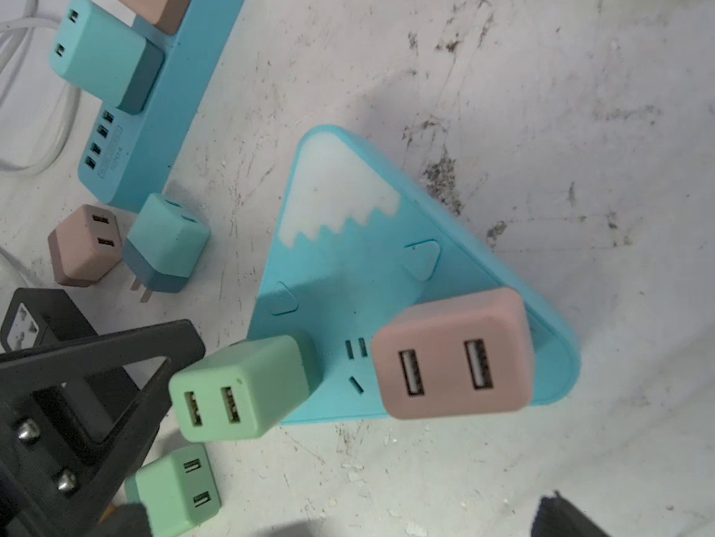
- From the wrist camera's view, if the gripper slides right, is it moving away from or toward the teal plug at (x=101, y=53)?
a) away from
b) toward
- a)
- Is the loose green plug at (x=177, y=494) closer to the right or left edge of the photo?
a) left
b) right
- a)
- Printing this photo line by line beginning at the top, would the blue strip at (x=165, y=110) start printing earlier than the loose green plug at (x=177, y=494)?
a) yes
b) no
- a)
- Scanning the image from right to left, would you reach the loose green plug at (x=177, y=494) before or after the gripper?
a) before
b) after
- b)
